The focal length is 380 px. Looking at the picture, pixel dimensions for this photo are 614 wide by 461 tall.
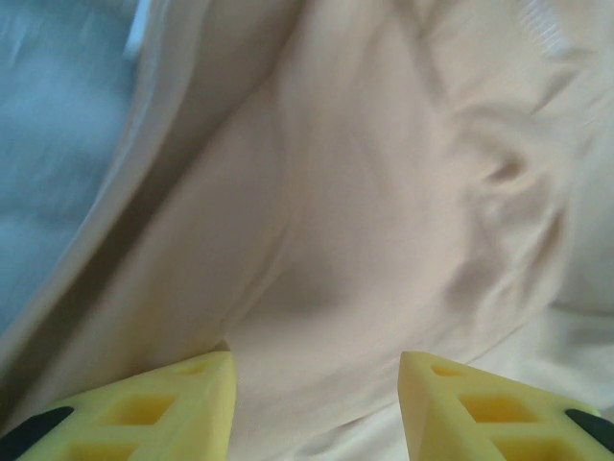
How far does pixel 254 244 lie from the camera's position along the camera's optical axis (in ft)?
0.304

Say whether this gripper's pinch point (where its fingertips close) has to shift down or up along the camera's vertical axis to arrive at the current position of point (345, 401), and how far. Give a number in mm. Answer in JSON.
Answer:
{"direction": "down", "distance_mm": 20}

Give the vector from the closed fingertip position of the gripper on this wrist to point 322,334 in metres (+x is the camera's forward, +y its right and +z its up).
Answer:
(0.016, 0.002, 0.005)

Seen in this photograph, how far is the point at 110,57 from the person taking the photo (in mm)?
72

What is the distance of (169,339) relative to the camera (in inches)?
3.44

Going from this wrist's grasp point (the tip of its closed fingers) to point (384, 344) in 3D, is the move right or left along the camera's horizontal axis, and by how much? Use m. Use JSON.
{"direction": "right", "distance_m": 0.023}

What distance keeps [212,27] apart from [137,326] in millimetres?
66

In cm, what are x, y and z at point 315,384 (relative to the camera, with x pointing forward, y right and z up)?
(11.2, 0.1, -4.6)

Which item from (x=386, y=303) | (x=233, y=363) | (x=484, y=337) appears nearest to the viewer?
(x=233, y=363)

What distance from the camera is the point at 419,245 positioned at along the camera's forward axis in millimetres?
125

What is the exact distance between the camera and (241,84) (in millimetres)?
86

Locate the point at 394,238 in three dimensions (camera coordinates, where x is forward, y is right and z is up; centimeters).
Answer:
(11.8, 2.6, -0.2)

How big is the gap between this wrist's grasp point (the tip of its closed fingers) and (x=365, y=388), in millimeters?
39

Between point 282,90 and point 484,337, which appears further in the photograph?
point 484,337

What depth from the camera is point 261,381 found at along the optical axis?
0.102 metres

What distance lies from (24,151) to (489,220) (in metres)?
0.141

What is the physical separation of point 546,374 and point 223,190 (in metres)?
0.191

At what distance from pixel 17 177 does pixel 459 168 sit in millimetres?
120

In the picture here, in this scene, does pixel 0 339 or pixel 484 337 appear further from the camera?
pixel 484 337

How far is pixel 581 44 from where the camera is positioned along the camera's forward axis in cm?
14.5

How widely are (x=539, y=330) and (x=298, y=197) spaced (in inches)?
6.06

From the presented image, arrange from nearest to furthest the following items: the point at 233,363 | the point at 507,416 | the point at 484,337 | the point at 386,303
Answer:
the point at 507,416
the point at 233,363
the point at 386,303
the point at 484,337

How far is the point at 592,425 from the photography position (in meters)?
0.059

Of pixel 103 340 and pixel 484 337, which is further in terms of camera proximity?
pixel 484 337

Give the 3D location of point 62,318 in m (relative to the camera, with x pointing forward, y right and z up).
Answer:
(0.075, -0.050, -0.018)

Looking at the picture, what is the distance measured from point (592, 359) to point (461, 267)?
12.6 cm

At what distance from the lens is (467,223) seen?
136 mm
